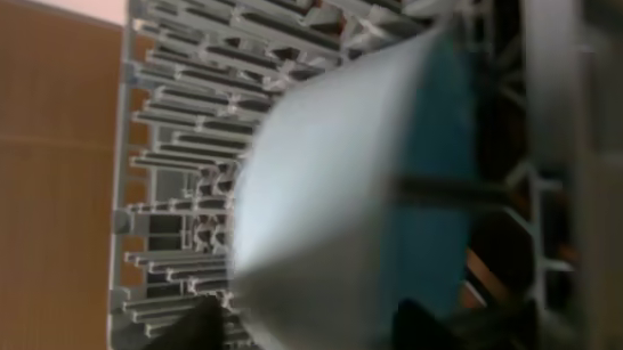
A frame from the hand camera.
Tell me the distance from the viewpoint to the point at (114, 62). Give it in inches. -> 25.4 in
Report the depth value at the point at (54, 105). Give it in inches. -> 23.3 in
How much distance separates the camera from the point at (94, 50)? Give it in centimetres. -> 62.8 cm
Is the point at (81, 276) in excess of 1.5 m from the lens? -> no
